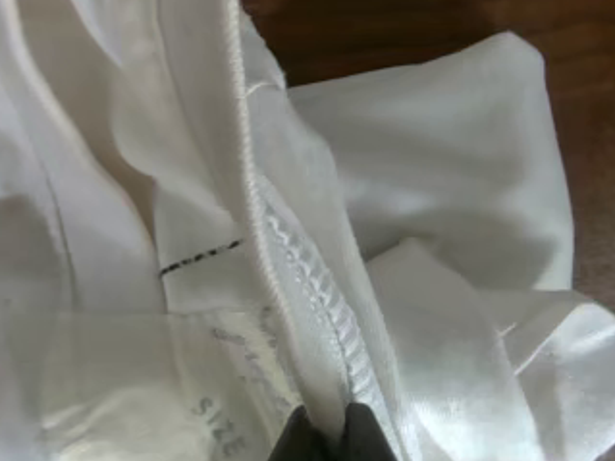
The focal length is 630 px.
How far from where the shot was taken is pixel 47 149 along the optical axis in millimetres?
130

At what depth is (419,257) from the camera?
5.88 inches

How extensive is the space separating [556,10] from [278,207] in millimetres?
84

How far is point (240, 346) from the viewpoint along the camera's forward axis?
14.4 cm

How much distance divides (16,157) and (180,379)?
59mm

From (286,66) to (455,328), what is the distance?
0.233 feet

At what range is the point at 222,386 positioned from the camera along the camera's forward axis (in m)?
0.144

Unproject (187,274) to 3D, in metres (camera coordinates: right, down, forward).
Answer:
(-0.026, 0.010, 0.141)

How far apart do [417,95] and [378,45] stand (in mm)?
14

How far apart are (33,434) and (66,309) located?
0.098 ft

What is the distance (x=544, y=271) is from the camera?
0.522 ft

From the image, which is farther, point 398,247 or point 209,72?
point 398,247

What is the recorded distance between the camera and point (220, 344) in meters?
0.144

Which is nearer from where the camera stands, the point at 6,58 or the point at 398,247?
the point at 6,58

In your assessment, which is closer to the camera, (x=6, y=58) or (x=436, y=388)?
(x=6, y=58)

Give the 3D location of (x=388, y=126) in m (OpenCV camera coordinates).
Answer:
(0.019, -0.024, 0.143)

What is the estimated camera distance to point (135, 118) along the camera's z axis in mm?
132

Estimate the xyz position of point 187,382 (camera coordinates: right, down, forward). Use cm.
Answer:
(-2.7, 3.5, 14.5)

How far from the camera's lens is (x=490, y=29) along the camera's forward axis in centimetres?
14.5

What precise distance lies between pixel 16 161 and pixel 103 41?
30 millimetres

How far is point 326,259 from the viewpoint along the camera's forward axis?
0.128 m
